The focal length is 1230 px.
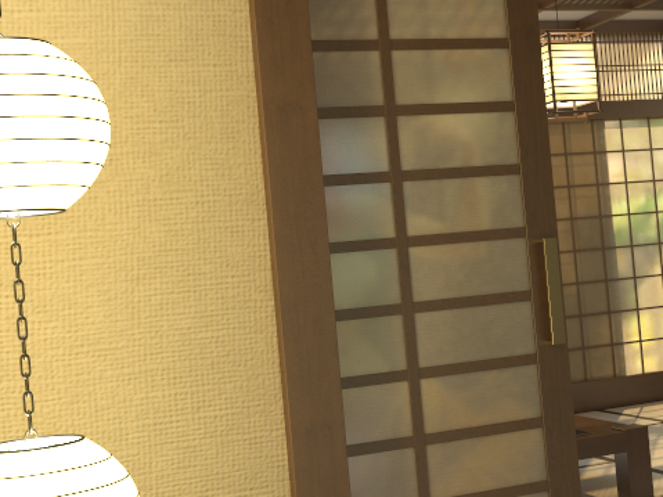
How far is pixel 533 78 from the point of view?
3470 millimetres

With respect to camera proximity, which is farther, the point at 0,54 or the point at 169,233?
the point at 169,233

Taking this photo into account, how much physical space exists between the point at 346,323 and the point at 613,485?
11.3 ft

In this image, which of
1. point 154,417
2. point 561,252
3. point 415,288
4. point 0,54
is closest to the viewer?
point 0,54

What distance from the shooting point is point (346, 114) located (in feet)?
10.9

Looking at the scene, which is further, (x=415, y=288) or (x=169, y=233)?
(x=415, y=288)

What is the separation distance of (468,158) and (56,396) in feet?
4.15

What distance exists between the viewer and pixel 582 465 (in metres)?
6.92

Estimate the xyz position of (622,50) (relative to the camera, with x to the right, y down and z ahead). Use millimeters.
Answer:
(2286, -1563, 9479)

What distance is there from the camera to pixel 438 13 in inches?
134

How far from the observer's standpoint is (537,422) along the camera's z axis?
3.44 metres

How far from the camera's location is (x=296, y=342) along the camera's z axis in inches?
121

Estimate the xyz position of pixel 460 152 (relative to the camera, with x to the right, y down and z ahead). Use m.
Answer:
(0.36, -0.27, 3.41)

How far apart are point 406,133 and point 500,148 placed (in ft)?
0.93

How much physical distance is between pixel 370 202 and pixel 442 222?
214 millimetres

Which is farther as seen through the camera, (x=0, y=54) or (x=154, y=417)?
(x=154, y=417)

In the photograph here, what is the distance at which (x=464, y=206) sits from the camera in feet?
11.2

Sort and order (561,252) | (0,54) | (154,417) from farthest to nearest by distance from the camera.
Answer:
1. (561,252)
2. (154,417)
3. (0,54)

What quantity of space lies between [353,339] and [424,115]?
0.65m

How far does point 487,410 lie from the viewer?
3400mm

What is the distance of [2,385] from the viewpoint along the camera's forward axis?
115 inches

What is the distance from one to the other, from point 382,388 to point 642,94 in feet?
22.3

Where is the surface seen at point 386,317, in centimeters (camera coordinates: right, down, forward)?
(15, 19, 333)
